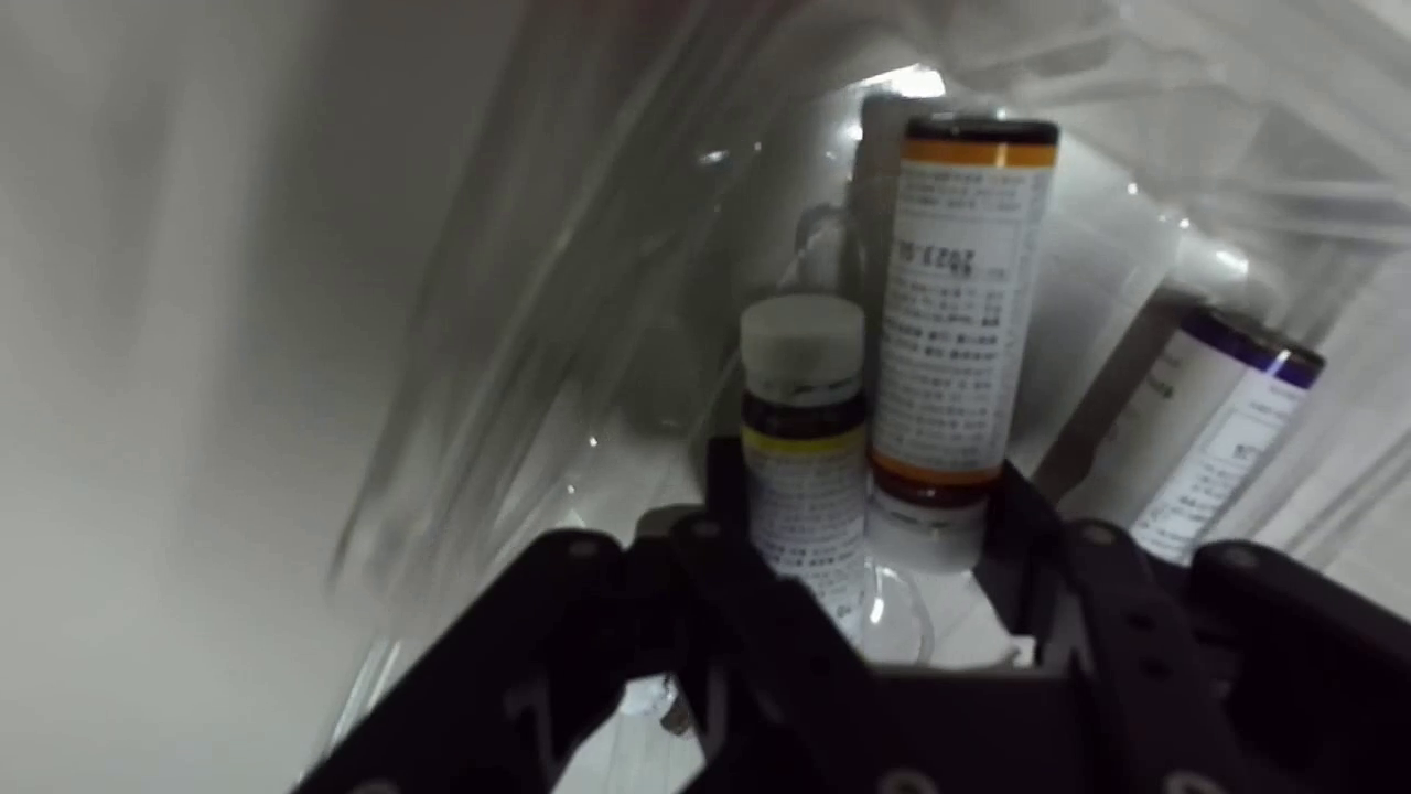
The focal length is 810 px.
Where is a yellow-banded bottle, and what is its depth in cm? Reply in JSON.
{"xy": [806, 480], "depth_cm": 14.8}
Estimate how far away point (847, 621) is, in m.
0.166
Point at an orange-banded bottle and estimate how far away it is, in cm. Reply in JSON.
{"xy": [958, 308], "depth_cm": 13.2}
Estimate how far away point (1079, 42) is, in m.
0.145
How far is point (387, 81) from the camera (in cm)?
14.6
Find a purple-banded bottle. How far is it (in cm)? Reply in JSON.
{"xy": [1218, 430], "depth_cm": 15.2}
